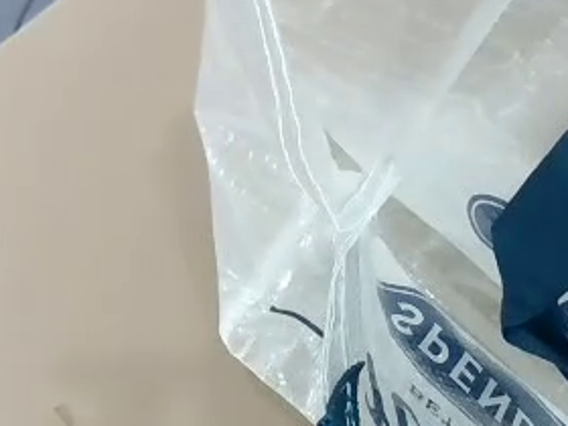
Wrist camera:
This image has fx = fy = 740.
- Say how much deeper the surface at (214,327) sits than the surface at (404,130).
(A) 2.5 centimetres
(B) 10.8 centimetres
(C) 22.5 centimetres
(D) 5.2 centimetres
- (B)
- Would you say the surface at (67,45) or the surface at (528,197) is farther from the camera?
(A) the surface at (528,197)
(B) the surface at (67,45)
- (B)
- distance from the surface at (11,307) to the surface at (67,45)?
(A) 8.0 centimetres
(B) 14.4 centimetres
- (B)
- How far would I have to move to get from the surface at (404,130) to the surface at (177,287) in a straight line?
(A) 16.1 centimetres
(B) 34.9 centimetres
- (A)
